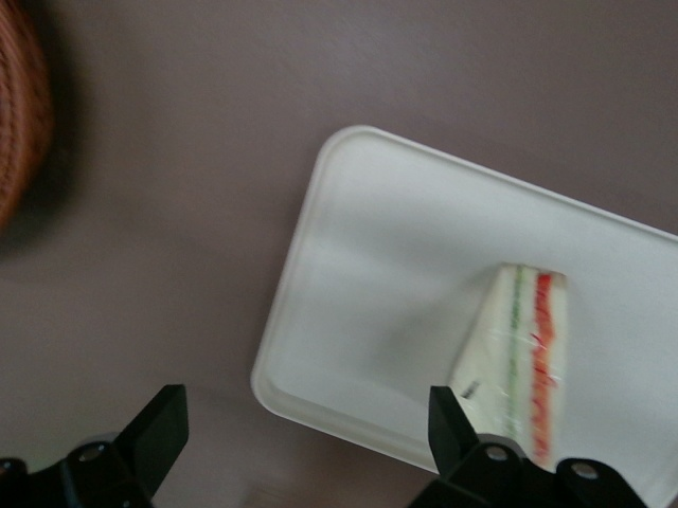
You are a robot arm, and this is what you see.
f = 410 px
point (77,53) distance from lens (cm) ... 32
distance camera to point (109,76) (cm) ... 32
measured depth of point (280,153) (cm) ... 32
